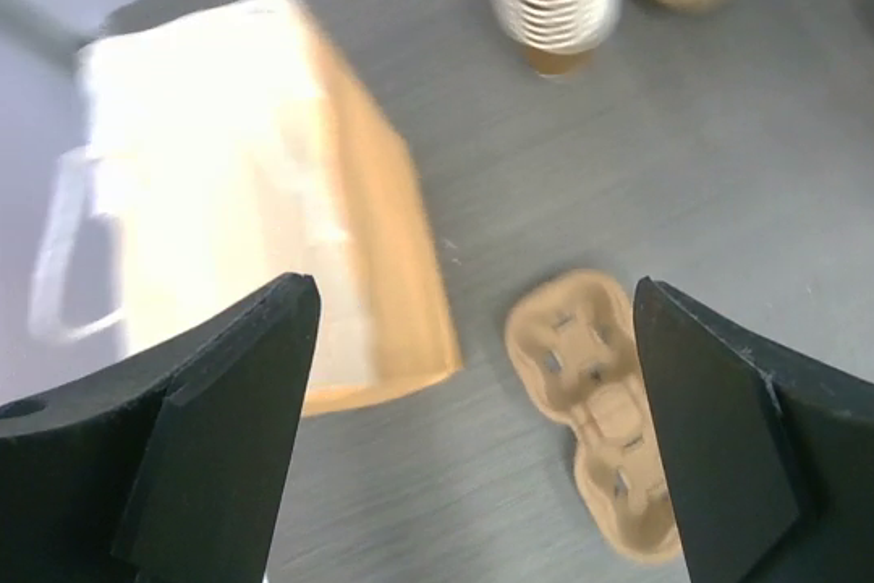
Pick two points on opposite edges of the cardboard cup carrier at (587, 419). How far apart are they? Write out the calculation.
Real span ~ 20.0 cm
Edges: (558, 278), (614, 548)
Span in pixels = sqrt((614 - 558)**2 + (548 - 278)**2) = 276 px
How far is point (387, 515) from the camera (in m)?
0.522
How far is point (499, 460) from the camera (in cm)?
52.1
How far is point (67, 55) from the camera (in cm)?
65.7
